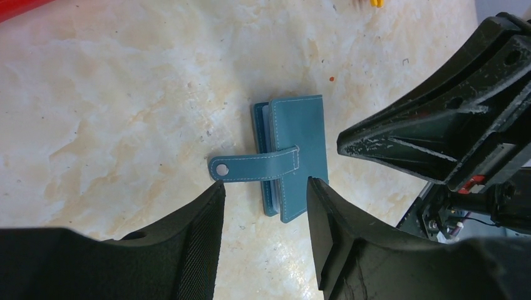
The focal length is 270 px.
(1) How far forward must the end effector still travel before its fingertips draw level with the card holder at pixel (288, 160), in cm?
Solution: The forward distance from the fingertips along the gripper's pointing direction to the card holder at pixel (288, 160) is 5.5 cm.
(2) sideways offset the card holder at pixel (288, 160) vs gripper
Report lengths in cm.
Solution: Measured left/right from the fingertips, the card holder at pixel (288, 160) sits 1.5 cm right.
